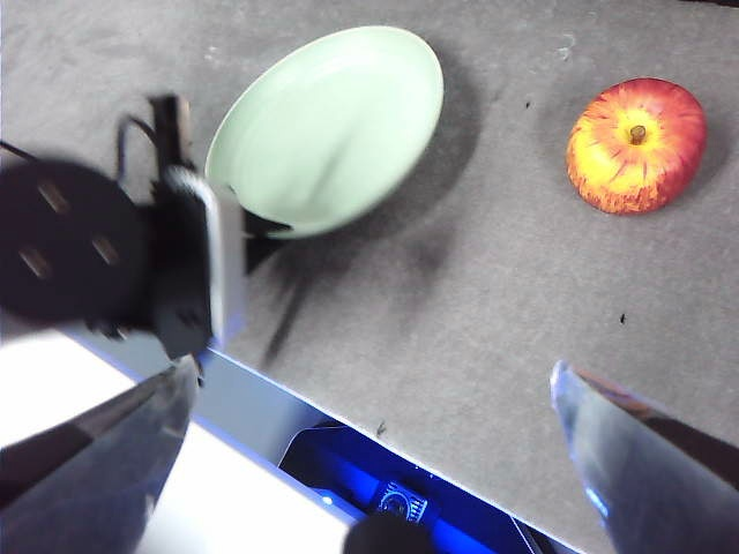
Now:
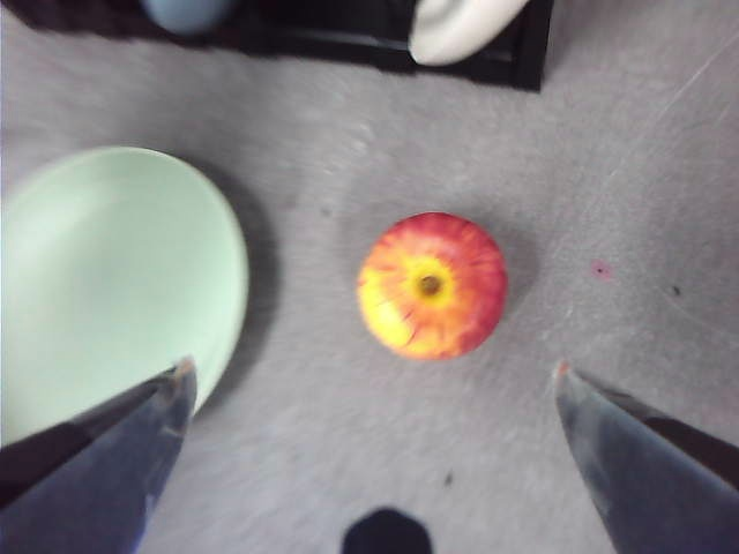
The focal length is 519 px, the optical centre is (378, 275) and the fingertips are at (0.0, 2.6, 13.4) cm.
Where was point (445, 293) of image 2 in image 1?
[652, 138]
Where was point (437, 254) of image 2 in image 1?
[648, 107]
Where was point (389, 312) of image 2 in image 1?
[599, 151]
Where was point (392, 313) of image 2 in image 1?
[601, 152]
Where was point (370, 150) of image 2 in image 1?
[572, 55]
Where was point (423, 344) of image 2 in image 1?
[626, 180]
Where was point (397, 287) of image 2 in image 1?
[608, 132]
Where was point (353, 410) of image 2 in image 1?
[539, 259]
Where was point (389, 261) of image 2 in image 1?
[603, 112]
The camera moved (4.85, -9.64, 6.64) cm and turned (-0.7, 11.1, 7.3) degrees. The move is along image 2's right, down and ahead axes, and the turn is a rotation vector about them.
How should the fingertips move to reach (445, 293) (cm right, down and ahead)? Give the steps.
In image 1: (652, 138)
Lens distortion: small
With the camera's turn undone = (652, 138) rotated by (0.7, -11.1, -7.3) degrees = (517, 116)
Disparity in y = 116 - 293 = -177 px
Pixels from centre = 116 - 275 = -159 px
Depth = (focal length · move down - pixels from centre · move ahead) / disparity = (519 · (-9.64) - (-159) · 6.64) / (-177) = (-5003.16 - (-1055.76)) / (-177) = -3947.4 / (-177) = 22.3 cm
Right of the camera = (x - centre x) · depth / focal length = (445 - 378) · 22.3 / 519 = 2.9 cm
Down from the camera = (y - centre y) · depth / focal length = (293 - 275) · 22.3 / 519 = 0.8 cm
From the fingertips = (right, down, depth) - fingertips = (2.9, 0.8, 22.3) - (0.0, 2.6, 13.4) = (2.9, -1.8, 8.9) cm
Is that point where the fingertips would close? no
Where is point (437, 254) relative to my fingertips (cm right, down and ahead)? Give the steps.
In image 1: (648, 107)
Lens distortion: small
With the camera's turn undone = (648, 107) rotated by (0.7, -11.1, -7.3) degrees = (510, 88)
Disparity in y = 88 - 254 = -166 px
Pixels from centre = 88 - 275 = -187 px
Depth = (focal length · move down - pixels from centre · move ahead) / disparity = (519 · (-9.64) - (-187) · 6.64) / (-166) = (-5003.16 - (-1241.68)) / (-166) = -3761.48 / (-166) = 22.7 cm
Right of the camera = (x - centre x) · depth / focal length = (437 - 378) · 22.7 / 519 = 2.6 cm
Down from the camera = (y - centre y) · depth / focal length = (254 - 275) · 22.7 / 519 = -0.9 cm
From the fingertips = (right, down, depth) - fingertips = (2.6, -0.9, 22.7) - (0.0, 2.6, 13.4) = (2.6, -3.5, 9.3) cm
Is that point where the fingertips would close? no
